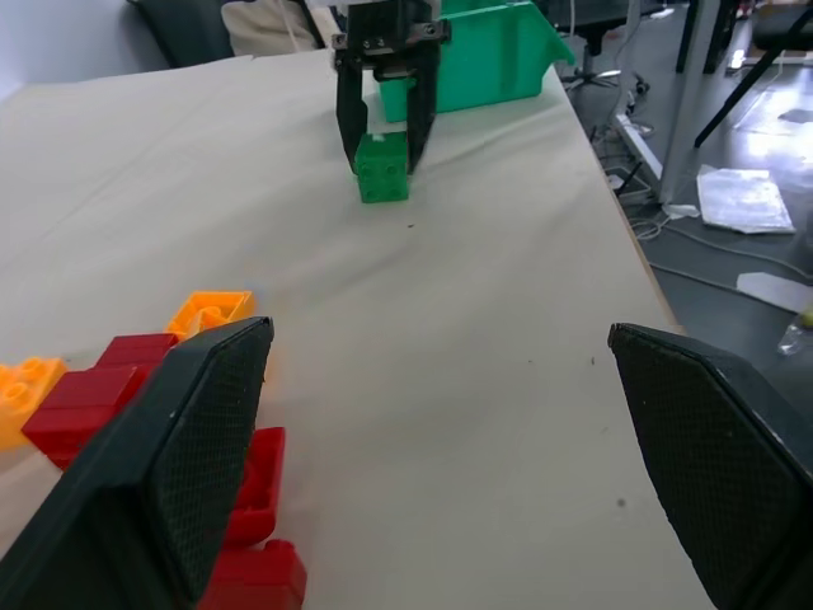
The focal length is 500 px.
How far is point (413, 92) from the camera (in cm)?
32.3
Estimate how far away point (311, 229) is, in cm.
33.3
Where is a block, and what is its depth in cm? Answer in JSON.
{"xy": [380, 169], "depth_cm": 32.3}
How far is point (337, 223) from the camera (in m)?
0.334
